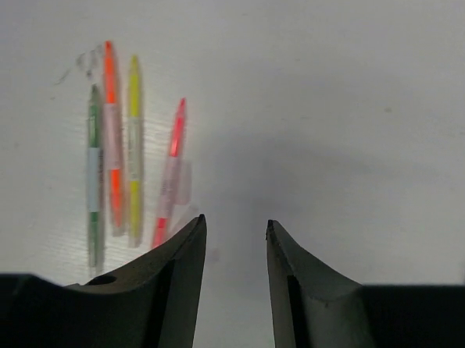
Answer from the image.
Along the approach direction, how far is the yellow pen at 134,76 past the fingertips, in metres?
0.129m
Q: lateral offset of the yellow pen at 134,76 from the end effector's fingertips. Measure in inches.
left: 3.2in
